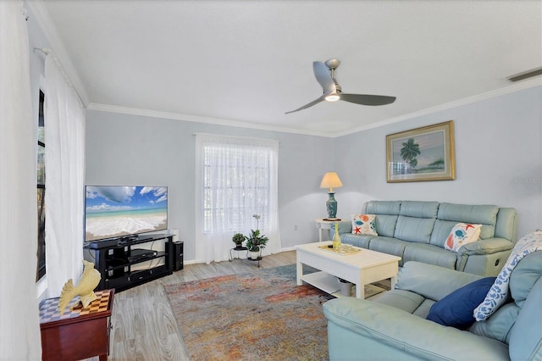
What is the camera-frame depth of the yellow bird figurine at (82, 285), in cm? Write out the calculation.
Edges: (97, 269), (60, 314)
Actual size parallel to the image plane ≈ 37.0 cm
Apparent size = √((97 − 60)² + (314 − 269)²) = 58 px
Focal length ≈ 270 px
Depth = focal length × actual size ÷ apparent size = 270 × 37.0 ÷ 58 = 172.2 cm
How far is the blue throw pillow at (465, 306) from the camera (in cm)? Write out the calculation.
Edges: (487, 277), (462, 330)
Actual size parallel to the image plane ≈ 29.3 cm
Apparent size = √((487 − 462)² + (330 − 277)²) = 59 px
Depth = focal length × actual size ÷ apparent size = 270 × 29.3 ÷ 59 = 134.1 cm
